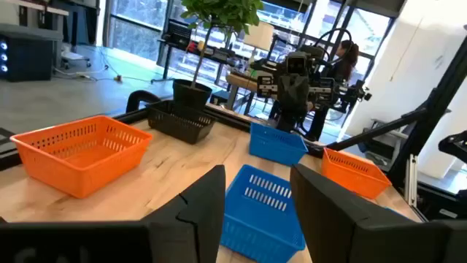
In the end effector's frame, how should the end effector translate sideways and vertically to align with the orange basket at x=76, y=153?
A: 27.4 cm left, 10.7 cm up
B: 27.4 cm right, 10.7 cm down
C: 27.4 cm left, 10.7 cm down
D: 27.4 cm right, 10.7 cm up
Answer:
C
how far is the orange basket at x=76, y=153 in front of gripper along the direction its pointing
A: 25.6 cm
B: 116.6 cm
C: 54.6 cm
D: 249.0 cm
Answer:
A
